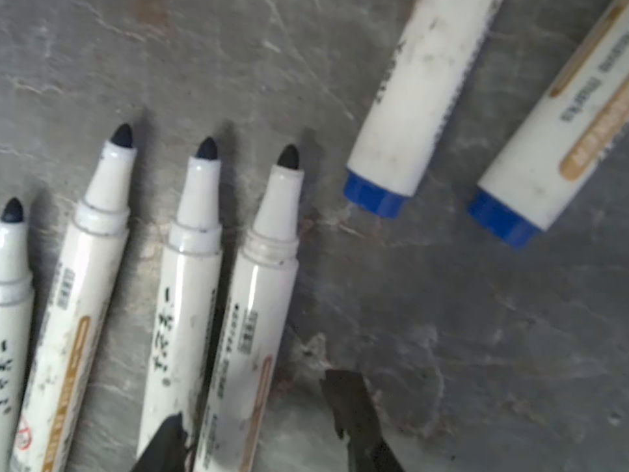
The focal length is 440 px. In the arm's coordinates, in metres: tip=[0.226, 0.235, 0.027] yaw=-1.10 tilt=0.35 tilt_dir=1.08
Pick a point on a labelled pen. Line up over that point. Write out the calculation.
Labelled pen: at (190, 246)
Spot straight below the gripper: (267, 416)
Error right in the picture ≈ -0.016 m
Error up in the picture ≈ 0.039 m
Picture right, in the arm's axes = (cos(yaw), sin(yaw)) = (cos(-1.10), sin(-1.10)) = (0.454, -0.891)
Picture up, in the arm's axes = (-sin(yaw), cos(yaw)) = (0.891, 0.454)
Move = error right × picture right + error up × picture up = -0.016 × (0.454, -0.891) + 0.039 × (0.891, 0.454) = (0.027, 0.032) m
Target = tip + move = (0.226, 0.235) + (0.027, 0.032) = (0.253, 0.267) m
Distance to move = √(0.027² + 0.032²) = 0.042 m
Lined up already (within 0.02 m)? 0.042 ≥ 0.02, so no
